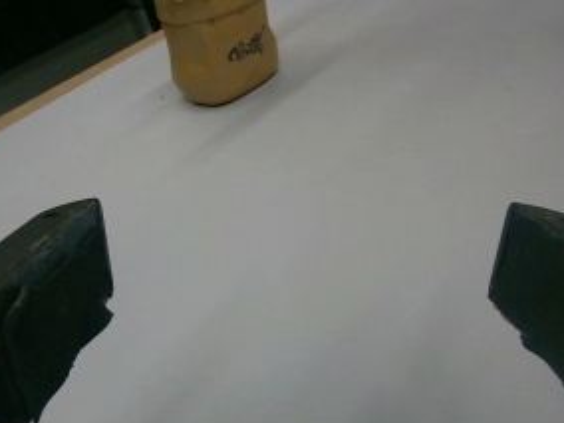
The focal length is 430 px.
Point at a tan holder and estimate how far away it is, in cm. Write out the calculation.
Position in the image: (217, 50)
Edges: (169, 57), (273, 32)
Apparent size = sqrt((273 - 169)**2 + (57 - 32)**2) = 107 px
True size ~ 8.0 cm
Distance = focal length * true size / apparent size = 430 * 8.0 / 107 = 32.1 cm
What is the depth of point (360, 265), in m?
0.19
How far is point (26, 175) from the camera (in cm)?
31.1
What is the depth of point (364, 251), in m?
0.19
